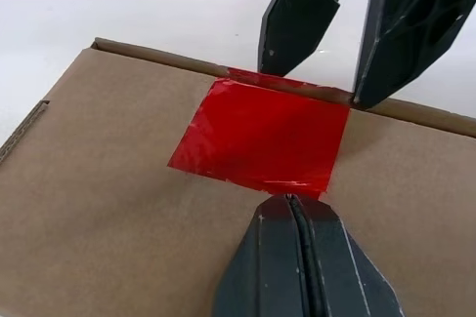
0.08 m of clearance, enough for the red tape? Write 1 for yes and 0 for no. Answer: 1
